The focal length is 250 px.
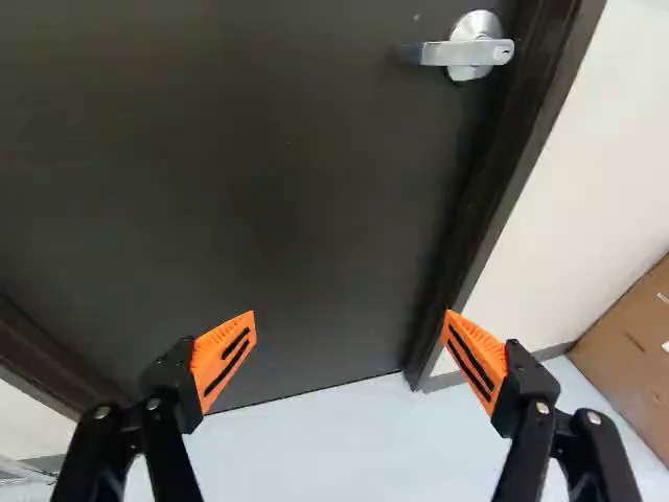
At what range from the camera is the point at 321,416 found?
0.95m

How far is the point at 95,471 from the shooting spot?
0.08 m

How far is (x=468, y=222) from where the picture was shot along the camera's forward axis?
0.51 metres

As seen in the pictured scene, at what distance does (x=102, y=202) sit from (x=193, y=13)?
313 millimetres

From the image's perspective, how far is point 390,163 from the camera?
0.44m

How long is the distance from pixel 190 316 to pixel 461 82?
72.0 centimetres

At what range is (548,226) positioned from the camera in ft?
1.73

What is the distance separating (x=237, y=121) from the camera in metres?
0.37

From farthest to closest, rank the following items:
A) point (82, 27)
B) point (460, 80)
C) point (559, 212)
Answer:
point (559, 212) → point (460, 80) → point (82, 27)

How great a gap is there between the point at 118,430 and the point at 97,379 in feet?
2.47

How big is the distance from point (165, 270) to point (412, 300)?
0.61 meters

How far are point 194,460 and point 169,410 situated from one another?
3.530 ft

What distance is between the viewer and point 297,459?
2.826ft

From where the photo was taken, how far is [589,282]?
72.5cm

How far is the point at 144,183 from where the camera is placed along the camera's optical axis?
39.2cm

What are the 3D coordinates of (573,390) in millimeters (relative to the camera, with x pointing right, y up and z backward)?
(917, -520, -971)

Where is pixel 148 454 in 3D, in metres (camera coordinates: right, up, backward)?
(-0.068, -0.068, -0.085)

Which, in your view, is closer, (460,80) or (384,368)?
(460,80)

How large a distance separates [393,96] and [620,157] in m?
0.46

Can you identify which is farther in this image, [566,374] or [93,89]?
[566,374]

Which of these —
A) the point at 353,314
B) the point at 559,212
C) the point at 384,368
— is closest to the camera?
the point at 559,212

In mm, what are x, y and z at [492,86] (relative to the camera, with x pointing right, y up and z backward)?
(239, 279, -394)
